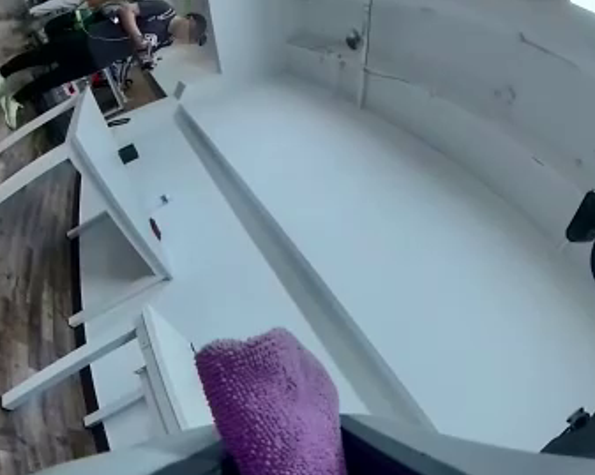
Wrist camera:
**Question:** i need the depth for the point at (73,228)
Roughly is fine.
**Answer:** 190 cm

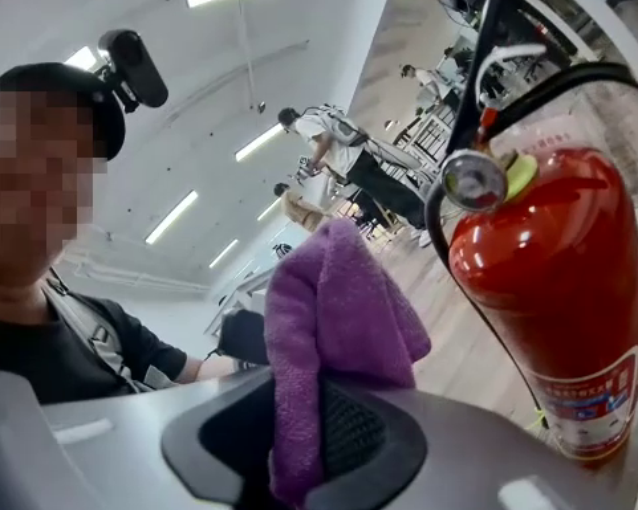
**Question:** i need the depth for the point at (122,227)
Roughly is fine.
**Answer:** 273 cm

